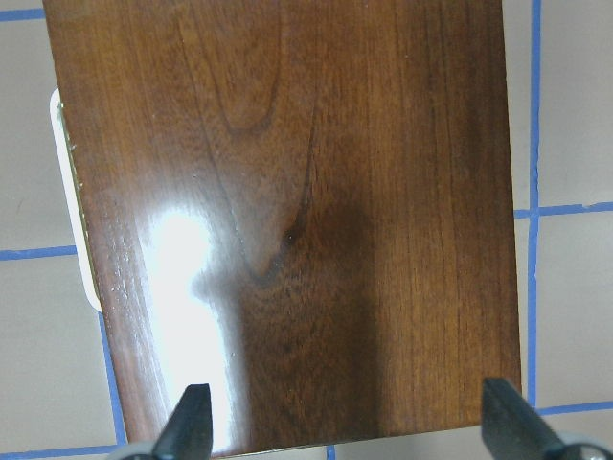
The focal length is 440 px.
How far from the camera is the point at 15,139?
0.465m

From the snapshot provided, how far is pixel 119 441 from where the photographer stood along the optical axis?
52.0cm

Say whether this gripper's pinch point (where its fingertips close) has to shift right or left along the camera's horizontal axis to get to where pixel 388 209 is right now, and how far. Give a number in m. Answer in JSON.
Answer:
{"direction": "right", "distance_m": 0.036}

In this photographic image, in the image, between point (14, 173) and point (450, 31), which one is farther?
point (14, 173)

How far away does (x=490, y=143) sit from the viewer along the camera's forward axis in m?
0.266

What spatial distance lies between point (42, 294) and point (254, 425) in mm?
329

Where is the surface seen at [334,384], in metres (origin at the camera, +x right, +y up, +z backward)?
(0.017, -0.100, -0.289)

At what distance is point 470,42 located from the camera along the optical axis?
25.6 cm

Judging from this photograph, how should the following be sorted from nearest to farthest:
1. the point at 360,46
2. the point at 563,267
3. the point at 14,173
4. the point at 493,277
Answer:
the point at 360,46 → the point at 493,277 → the point at 14,173 → the point at 563,267

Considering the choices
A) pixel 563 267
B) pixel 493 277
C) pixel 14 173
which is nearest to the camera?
pixel 493 277

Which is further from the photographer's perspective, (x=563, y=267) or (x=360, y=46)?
(x=563, y=267)

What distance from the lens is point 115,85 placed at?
0.836ft

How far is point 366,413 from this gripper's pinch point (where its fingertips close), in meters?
0.150

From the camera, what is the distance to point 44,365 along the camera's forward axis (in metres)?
0.501

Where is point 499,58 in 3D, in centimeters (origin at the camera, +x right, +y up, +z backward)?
(11.1, 10.1, -25.8)

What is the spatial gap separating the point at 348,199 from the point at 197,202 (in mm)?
91

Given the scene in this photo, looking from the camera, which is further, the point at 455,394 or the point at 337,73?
the point at 455,394

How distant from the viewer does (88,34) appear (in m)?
0.250

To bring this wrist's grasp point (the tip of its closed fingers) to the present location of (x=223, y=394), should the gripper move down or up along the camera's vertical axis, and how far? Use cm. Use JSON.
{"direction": "down", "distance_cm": 4.8}

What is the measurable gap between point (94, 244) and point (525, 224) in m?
0.433

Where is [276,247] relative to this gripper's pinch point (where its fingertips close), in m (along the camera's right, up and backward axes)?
(-0.033, 0.048, -0.112)

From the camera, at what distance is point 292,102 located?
0.259m

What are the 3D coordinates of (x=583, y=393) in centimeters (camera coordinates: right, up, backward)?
(32.7, -19.2, -52.7)

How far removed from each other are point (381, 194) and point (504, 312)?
112 millimetres

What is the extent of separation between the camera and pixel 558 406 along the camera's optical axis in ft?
1.733

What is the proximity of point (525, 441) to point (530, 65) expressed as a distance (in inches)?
18.00

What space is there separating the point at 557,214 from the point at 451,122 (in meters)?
0.303
